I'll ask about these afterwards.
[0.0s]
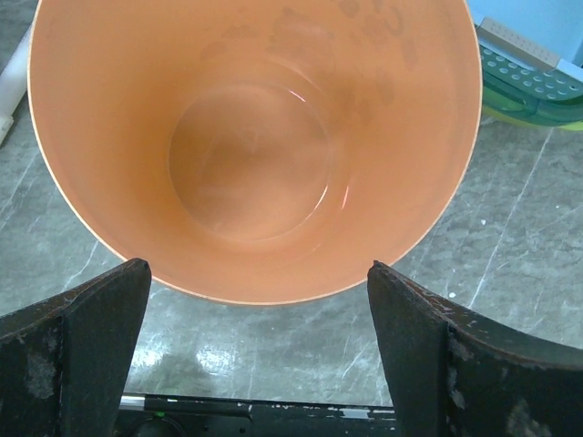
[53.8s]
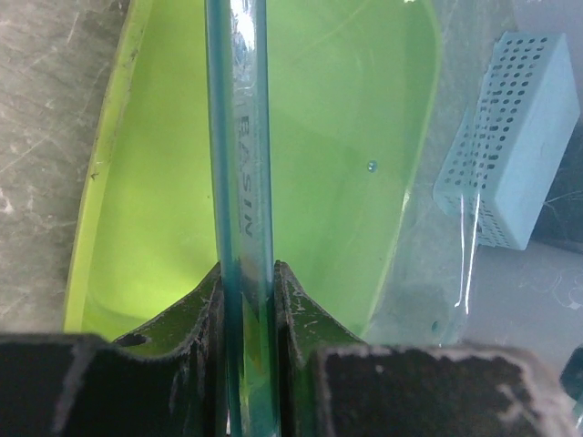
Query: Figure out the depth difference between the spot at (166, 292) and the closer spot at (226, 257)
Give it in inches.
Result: 8.0 inches
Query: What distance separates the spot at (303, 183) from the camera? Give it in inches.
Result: 15.9 inches
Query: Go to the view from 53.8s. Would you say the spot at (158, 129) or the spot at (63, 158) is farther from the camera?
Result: The spot at (158, 129)
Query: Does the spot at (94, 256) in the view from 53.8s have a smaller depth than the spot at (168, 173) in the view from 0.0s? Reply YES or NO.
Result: YES
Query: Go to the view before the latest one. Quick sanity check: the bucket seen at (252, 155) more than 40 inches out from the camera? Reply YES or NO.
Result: NO
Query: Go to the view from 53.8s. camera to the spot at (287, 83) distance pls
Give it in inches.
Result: 14.1 inches
